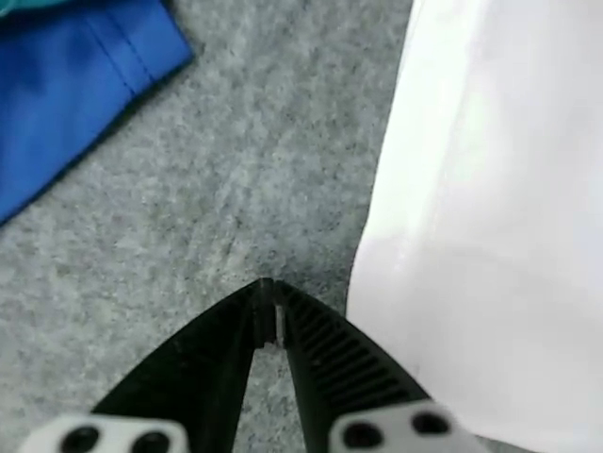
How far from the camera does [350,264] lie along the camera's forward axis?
4.77 inches

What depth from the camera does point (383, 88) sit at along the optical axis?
0.111m

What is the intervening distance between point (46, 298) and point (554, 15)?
6.21 inches

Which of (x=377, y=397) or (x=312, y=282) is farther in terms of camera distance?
(x=312, y=282)

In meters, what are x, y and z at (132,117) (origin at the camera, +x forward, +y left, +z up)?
(0.116, 0.043, 0.028)

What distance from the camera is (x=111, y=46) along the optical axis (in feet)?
0.350

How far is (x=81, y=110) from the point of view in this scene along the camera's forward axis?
111mm

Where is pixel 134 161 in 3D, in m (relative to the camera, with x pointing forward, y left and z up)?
(0.118, 0.043, 0.016)

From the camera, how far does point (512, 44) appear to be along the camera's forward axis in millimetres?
107

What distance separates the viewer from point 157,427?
7.3cm

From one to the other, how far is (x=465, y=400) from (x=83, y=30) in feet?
0.471

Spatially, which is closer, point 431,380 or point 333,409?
point 333,409

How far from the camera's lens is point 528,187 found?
11.3 cm

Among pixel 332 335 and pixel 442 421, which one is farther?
pixel 332 335

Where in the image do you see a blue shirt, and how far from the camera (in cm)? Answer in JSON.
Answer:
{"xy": [66, 85], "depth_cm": 10.9}

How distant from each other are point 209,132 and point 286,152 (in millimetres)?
21

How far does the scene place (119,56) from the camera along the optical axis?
107mm

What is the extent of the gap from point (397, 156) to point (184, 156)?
2.26 inches
